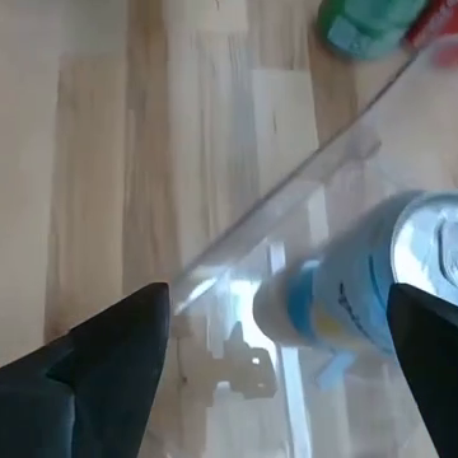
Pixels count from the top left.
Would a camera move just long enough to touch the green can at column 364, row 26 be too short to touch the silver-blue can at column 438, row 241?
no
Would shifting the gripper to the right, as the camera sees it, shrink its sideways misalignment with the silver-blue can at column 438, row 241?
yes
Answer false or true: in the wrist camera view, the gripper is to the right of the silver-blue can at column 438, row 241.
false
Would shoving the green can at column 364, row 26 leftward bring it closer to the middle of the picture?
yes
